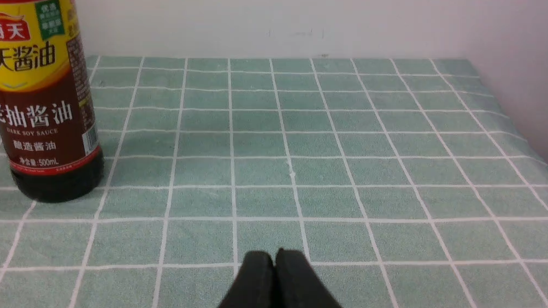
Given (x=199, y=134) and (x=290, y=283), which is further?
(x=199, y=134)

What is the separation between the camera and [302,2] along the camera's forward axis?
57.1cm

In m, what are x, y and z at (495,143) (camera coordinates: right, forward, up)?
(0.214, 0.491, 0.010)

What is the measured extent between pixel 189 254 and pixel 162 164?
0.106 meters

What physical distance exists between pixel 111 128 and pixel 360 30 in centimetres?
31.8

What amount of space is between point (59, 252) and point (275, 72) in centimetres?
32.3

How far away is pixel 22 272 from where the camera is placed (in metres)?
0.327

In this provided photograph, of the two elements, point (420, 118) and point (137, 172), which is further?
point (420, 118)

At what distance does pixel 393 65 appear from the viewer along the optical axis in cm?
60.9

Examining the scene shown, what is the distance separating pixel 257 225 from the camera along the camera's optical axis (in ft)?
1.243

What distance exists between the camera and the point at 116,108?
0.492 meters

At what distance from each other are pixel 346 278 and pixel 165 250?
129mm

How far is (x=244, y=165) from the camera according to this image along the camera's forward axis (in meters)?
0.435

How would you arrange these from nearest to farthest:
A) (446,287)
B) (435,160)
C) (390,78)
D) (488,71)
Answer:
(446,287) < (435,160) < (390,78) < (488,71)

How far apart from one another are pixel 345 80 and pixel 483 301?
30.4cm

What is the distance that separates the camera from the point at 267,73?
575 mm

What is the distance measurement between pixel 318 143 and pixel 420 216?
0.118 m

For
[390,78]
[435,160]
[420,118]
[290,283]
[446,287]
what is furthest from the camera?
[390,78]

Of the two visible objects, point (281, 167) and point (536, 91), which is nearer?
point (281, 167)

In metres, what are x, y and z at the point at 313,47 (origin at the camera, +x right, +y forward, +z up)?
(0.049, 0.610, 0.130)

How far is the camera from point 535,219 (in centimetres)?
40.8

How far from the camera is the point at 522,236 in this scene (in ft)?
1.286

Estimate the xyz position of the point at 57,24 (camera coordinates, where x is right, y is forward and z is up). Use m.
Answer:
(-0.130, 0.297, 0.078)
